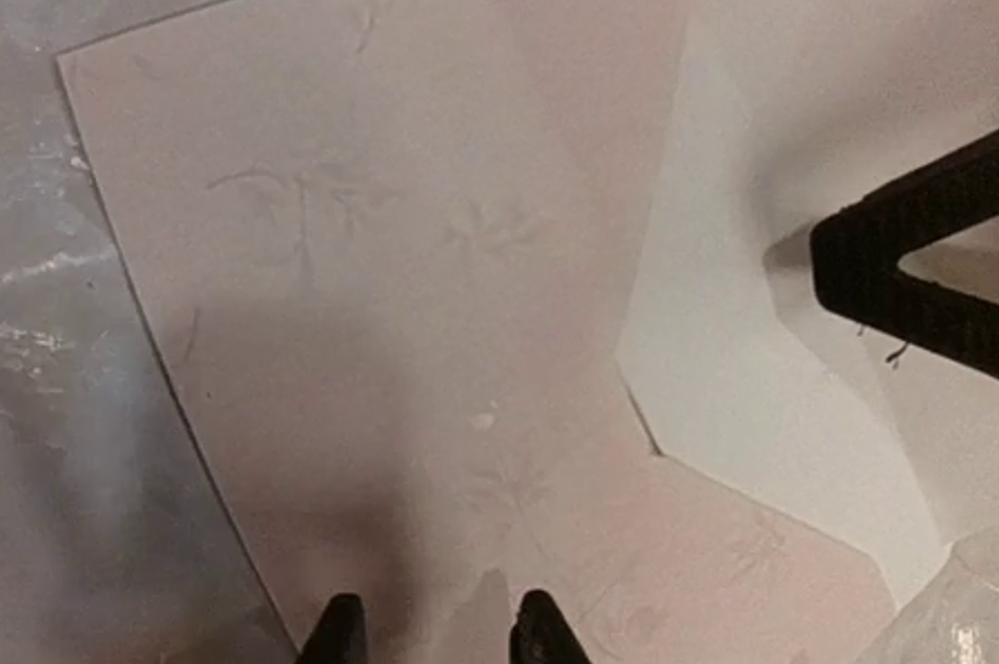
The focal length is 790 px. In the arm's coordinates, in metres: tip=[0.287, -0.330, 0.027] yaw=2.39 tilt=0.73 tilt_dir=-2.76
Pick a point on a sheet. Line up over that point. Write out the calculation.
Sheet: at (857, 47)
Spot straight below the gripper: (404, 597)
Gap right in the picture ≈ 0.087 m
Gap up in the picture ≈ 0.093 m
Picture right, in the arm's axes = (cos(yaw), sin(yaw)) = (cos(2.39), sin(2.39)) = (-0.731, 0.683)
Picture up, in the arm's axes = (-sin(yaw), cos(yaw)) = (-0.683, -0.731)
Move = gap right · picture right + gap up · picture up = 0.087 · (-0.731, 0.683) + 0.093 · (-0.683, -0.731) = (-0.127, -0.009) m
Target = tip + move = (0.287, -0.330) + (-0.127, -0.009) = (0.160, -0.339) m
Length of the move = √((-0.127)² + (-0.009)²) = 0.127 m
Lined up before moving (within 0.02 m)? 0.127 ≥ 0.02, so no
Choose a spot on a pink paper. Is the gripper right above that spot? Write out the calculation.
Pink paper: at (375, 174)
Spot straight below the gripper: (404, 597)
Gap right in the picture ≈ -0.004 m
Gap up in the picture ≈ 0.063 m
Picture right, in the arm's axes = (cos(yaw), sin(yaw)) = (cos(2.39), sin(2.39)) = (-0.731, 0.683)
Picture up, in the arm's axes = (-sin(yaw), cos(yaw)) = (-0.683, -0.731)
Move = gap right · picture right + gap up · picture up = -0.004 · (-0.731, 0.683) + 0.063 · (-0.683, -0.731) = (-0.040, -0.049) m
Target = tip + move = (0.287, -0.330) + (-0.040, -0.049) = (0.247, -0.379) m
Length of the move = √((-0.040)² + (-0.049)²) = 0.063 m
Lined up (within 0.02 m)? 0.063 ≥ 0.02, so no
